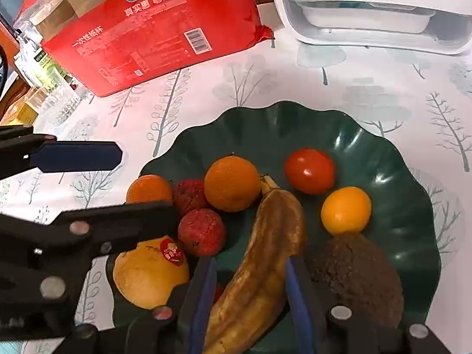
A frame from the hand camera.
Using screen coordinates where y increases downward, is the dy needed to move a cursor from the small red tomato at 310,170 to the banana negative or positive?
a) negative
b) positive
b) positive
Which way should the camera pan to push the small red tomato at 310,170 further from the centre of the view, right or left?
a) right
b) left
b) left
